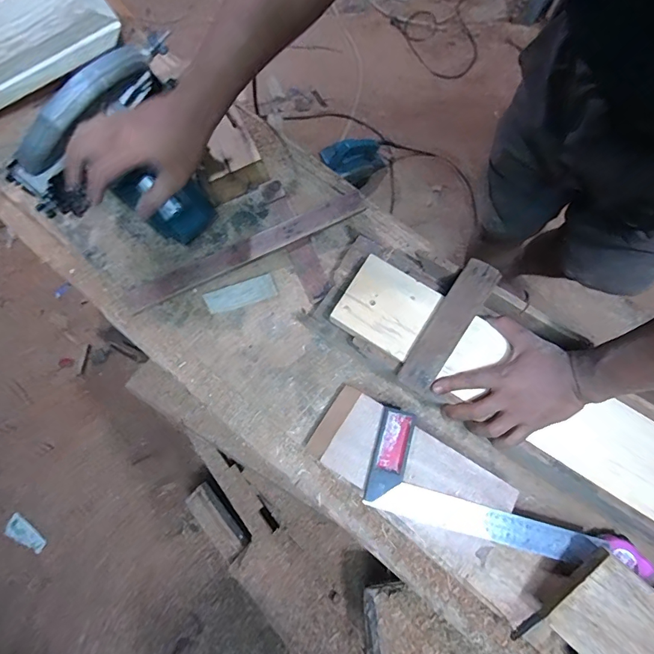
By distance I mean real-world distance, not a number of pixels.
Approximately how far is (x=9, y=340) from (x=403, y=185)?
58.43 inches

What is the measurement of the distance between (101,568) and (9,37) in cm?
138.1

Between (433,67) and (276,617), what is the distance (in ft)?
6.161

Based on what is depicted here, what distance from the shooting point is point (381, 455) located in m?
0.542

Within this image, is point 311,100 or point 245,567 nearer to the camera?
point 245,567

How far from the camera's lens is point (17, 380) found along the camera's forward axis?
1.505 metres

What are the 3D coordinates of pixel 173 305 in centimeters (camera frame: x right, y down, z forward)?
(-23.5, -3.2, 66.3)

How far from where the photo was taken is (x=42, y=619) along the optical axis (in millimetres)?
1291

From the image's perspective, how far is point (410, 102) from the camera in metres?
1.595

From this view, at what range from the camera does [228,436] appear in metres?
0.864

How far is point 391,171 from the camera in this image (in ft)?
4.779

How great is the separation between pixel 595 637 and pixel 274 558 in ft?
2.244

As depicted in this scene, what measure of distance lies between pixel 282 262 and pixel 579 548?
554mm

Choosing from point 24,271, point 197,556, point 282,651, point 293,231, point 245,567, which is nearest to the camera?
point 293,231

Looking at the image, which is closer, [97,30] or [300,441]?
[300,441]

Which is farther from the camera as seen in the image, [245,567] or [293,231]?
[245,567]

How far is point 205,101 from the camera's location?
0.433 meters

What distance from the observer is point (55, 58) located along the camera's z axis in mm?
689

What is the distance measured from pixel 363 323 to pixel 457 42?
1625 millimetres

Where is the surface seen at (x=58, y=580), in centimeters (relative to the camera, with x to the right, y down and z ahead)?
(-83.1, 78.6, 132.7)

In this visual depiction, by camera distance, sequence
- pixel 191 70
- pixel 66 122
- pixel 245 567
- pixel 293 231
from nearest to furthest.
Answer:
1. pixel 191 70
2. pixel 66 122
3. pixel 293 231
4. pixel 245 567

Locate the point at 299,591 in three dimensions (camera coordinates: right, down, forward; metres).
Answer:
(-0.061, 0.581, 0.929)

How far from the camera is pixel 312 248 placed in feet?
2.234
